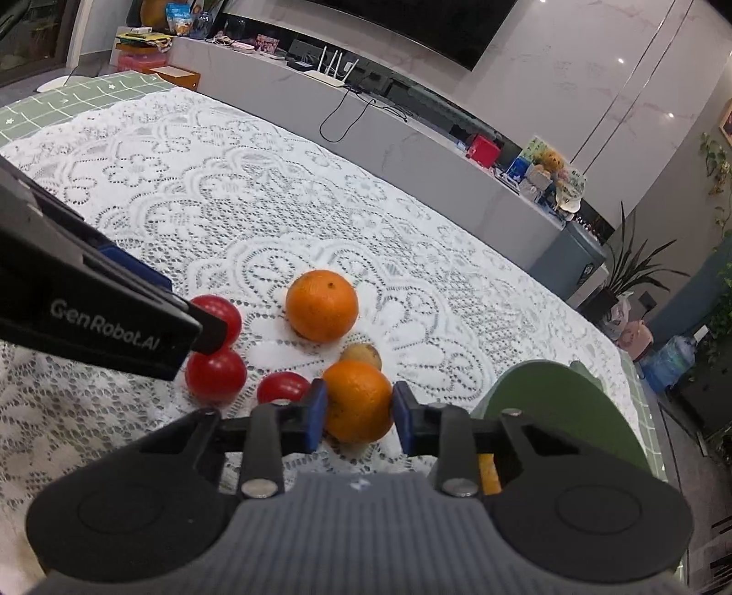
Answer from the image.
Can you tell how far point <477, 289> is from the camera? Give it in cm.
Maybe 37.7 cm.

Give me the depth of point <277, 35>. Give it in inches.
Point <277, 35> sits about 58.7 in away.

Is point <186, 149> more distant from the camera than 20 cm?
yes

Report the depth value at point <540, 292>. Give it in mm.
Roughly 470 mm from the viewpoint.

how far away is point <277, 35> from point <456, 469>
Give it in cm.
About 222.5 cm apart.

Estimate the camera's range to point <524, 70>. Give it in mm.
Somewhere near 1260 mm.

